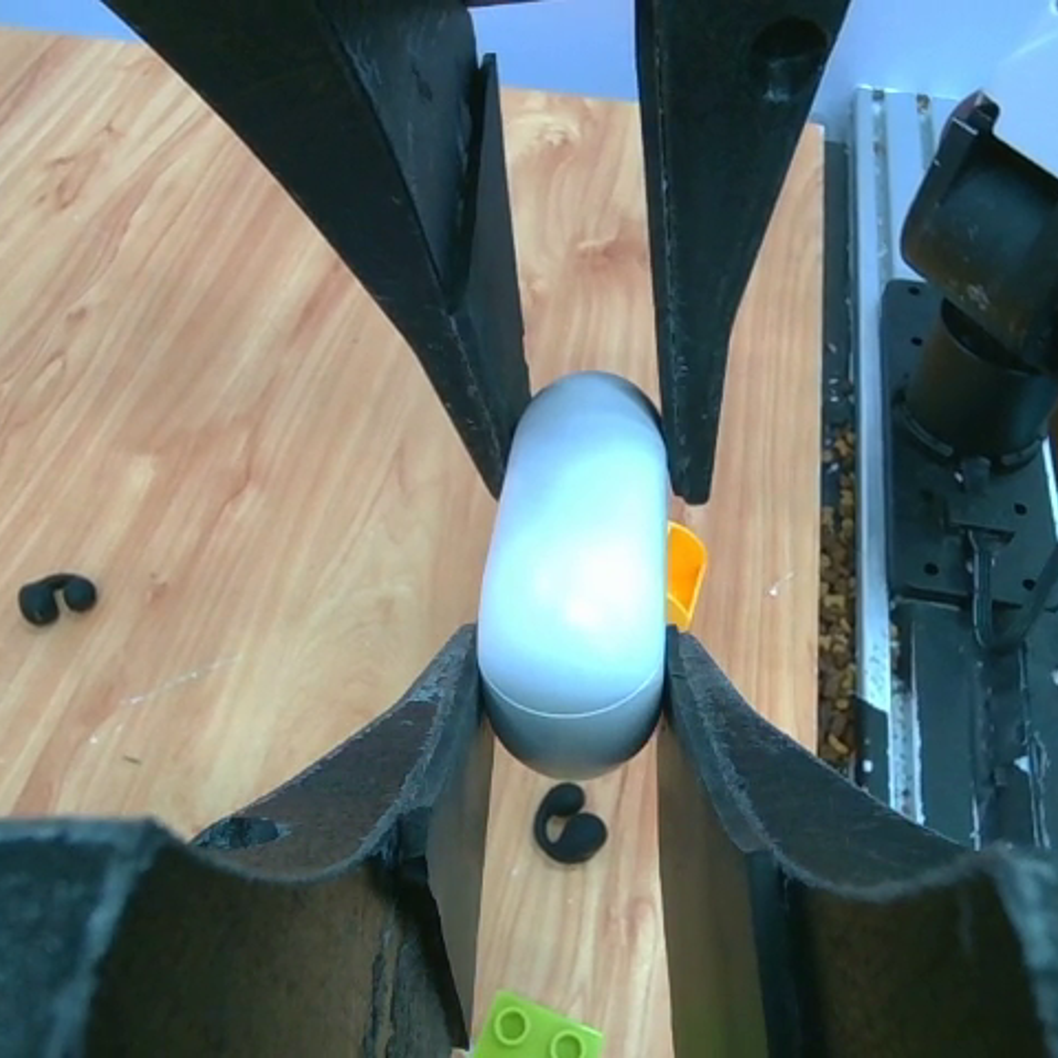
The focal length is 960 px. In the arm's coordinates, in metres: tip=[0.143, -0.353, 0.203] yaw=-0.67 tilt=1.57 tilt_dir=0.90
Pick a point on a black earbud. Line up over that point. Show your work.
Black earbud: pixel (580, 838)
Going straight down, the gripper lands at: (578, 649)
Offset right in the picture ≈ 0.003 m
Offset up in the picture ≈ 0.041 m (measured in the arm's xy plane; from this camera angle, the point appears below the landing spot)
Picture right, in the arm's axes = (cos(yaw), sin(yaw)) = (cos(-0.67), sin(-0.67)) = (0.784, -0.621)
Picture up, in the arm's axes = (-sin(yaw), cos(yaw)) = (0.621, 0.784)
Move = offset right × picture right + offset up × picture up = 0.003 × (0.784, -0.621) + 0.041 × (0.621, 0.784) = (0.028, 0.030) m
New position = tip + move = (0.143, -0.353) + (0.028, 0.030) = (0.171, -0.323) m
Length of the move = √(0.028² + 0.030²) = 0.041 m
Lined up to begin with (within 0.02 m)? 0.041 ≥ 0.02, so no
